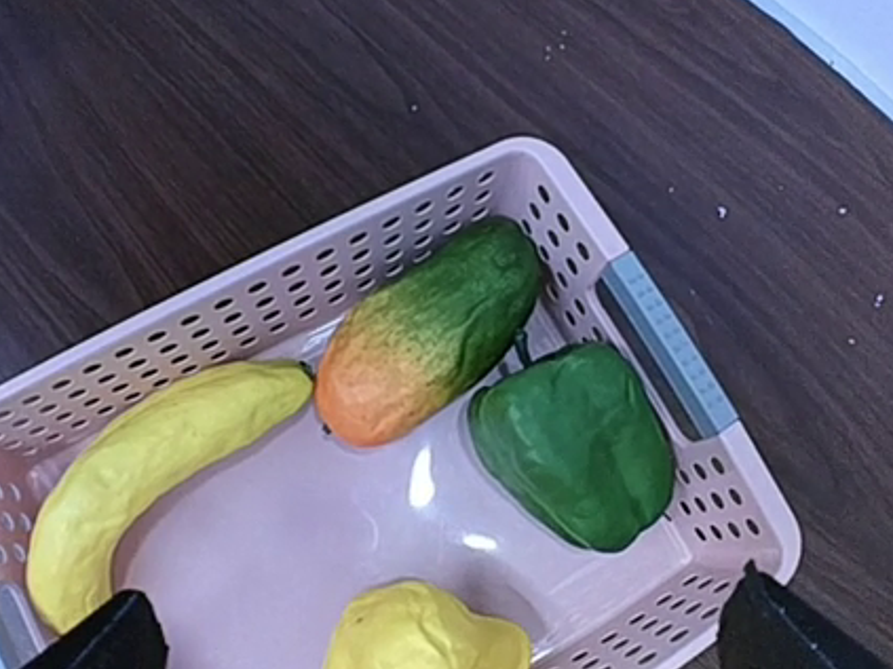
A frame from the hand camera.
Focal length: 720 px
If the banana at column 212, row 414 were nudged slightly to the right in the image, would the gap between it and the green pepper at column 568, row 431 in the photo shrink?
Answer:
Yes.
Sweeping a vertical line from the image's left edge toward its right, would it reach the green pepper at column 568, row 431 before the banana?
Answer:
No.
